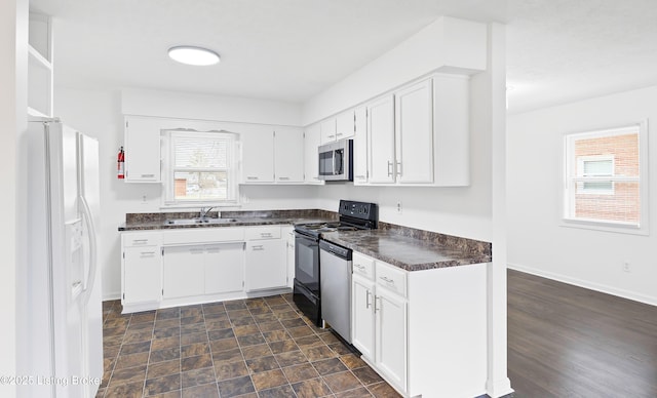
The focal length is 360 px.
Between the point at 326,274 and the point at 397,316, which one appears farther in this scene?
the point at 326,274

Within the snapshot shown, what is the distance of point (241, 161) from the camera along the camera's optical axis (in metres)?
4.66

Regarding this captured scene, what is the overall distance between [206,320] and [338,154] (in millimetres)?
2146

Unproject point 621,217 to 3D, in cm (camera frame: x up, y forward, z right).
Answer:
(-23, 438, 355)

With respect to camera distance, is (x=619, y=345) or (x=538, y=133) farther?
(x=538, y=133)

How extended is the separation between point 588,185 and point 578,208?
1.10 feet

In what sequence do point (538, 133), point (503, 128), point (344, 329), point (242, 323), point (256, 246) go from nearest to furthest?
point (503, 128)
point (344, 329)
point (242, 323)
point (256, 246)
point (538, 133)

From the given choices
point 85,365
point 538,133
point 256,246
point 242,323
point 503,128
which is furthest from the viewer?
point 538,133

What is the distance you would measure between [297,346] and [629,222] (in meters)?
4.16

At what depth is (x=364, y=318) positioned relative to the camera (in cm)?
265

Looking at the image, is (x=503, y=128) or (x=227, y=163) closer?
(x=503, y=128)

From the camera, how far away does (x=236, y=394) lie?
7.64 feet

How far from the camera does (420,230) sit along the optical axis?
3.12 meters

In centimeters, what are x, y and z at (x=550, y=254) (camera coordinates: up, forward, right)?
(-79, 509, 313)

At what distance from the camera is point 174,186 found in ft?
14.7

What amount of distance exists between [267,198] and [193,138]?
123 centimetres

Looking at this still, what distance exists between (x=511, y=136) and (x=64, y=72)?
5810 mm

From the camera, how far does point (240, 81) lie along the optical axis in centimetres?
383

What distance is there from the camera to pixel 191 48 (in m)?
2.86

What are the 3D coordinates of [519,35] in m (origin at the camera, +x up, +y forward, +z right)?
(1.18, 2.60, 1.38)

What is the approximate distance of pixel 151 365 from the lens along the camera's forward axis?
2693 millimetres

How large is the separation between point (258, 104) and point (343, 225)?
195 cm

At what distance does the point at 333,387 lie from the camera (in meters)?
2.41
